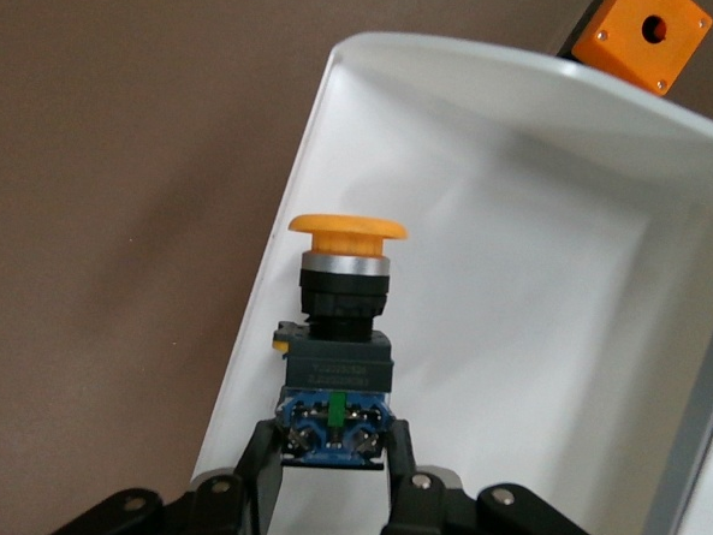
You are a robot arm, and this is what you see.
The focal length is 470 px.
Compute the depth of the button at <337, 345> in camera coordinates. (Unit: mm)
136 millimeters
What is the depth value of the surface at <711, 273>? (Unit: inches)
8.0 inches
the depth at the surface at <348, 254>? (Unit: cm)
14.0 centimeters
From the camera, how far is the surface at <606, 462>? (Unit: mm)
216 millimeters
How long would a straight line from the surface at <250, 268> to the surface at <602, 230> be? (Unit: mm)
280 millimeters
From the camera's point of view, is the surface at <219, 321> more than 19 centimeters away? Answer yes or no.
Yes
